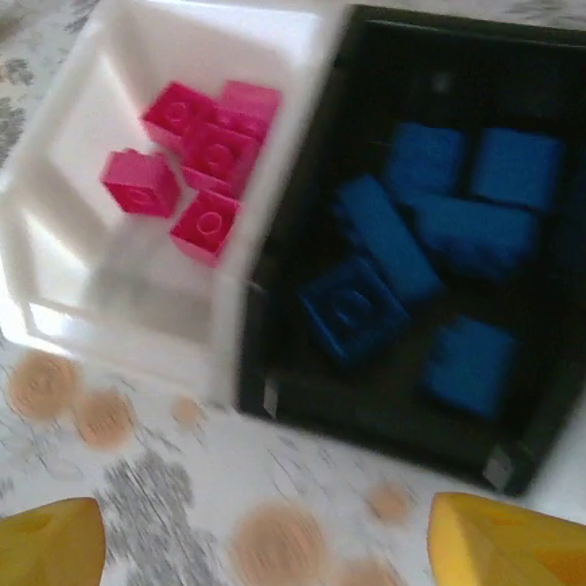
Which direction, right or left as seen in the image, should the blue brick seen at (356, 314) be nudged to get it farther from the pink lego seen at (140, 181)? right
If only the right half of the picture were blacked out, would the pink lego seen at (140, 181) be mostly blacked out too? no
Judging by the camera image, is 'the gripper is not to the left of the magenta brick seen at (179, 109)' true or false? true
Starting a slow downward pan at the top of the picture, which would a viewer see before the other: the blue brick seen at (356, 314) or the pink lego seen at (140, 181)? the pink lego
